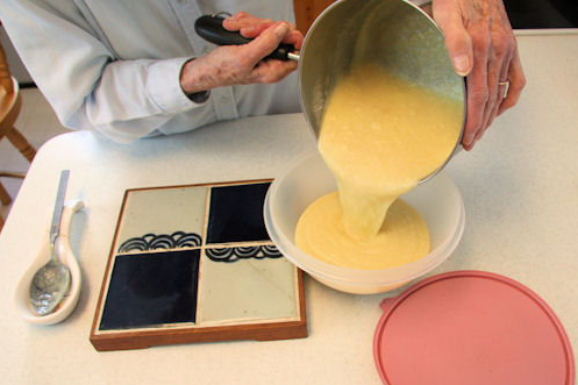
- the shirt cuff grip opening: 70 mm.
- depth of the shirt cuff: 756 mm.
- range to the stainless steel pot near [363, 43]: 672 mm.
